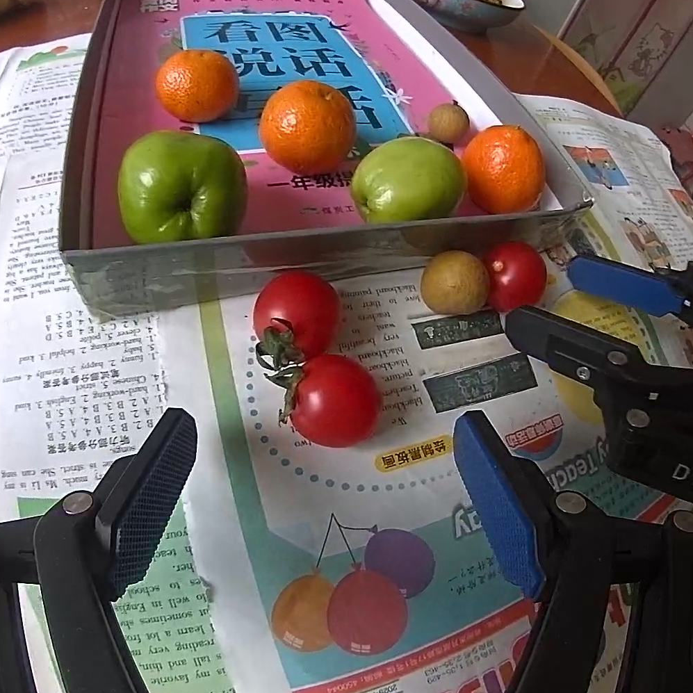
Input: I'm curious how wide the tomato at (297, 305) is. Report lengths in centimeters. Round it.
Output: 3 cm
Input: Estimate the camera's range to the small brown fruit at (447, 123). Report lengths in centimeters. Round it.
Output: 20 cm
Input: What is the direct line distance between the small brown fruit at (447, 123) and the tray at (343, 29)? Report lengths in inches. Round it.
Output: 6 in
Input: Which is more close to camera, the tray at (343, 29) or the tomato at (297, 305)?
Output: The tomato
